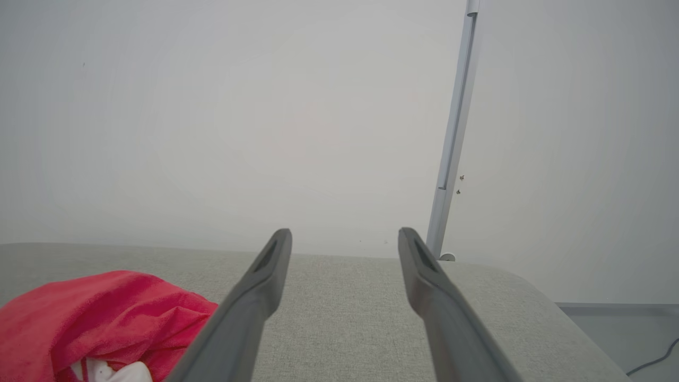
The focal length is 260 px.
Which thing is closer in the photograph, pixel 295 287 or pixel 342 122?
pixel 295 287

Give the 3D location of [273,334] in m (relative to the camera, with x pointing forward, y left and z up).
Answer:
(0.300, 0.075, -0.167)

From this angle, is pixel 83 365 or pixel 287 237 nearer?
pixel 287 237

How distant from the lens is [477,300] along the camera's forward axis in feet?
1.297

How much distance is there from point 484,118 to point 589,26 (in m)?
0.291

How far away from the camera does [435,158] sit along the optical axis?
0.603 metres

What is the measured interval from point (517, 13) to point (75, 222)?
112.6cm

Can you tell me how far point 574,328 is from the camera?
356mm

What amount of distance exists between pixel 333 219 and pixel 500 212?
17.25 inches

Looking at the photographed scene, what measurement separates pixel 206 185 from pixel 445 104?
1.856 feet

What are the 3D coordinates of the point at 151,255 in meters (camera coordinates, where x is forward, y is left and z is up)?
(0.466, 0.337, -0.119)

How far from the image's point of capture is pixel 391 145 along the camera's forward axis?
1.941 ft

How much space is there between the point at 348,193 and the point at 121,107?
0.531 meters

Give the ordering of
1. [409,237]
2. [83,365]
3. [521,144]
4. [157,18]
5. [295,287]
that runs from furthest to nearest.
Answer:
[521,144] → [157,18] → [295,287] → [83,365] → [409,237]

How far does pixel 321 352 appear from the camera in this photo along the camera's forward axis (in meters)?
0.282

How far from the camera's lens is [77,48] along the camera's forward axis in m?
0.514

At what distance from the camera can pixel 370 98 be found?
1.837 ft

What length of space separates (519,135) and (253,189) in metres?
0.643

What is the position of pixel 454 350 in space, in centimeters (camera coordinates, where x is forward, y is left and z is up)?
(6.2, -2.7, -3.8)

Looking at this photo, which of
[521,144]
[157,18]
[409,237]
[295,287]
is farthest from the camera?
[521,144]

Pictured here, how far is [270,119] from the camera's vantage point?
0.568m

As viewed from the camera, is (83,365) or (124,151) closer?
(83,365)

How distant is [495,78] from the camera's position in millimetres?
578
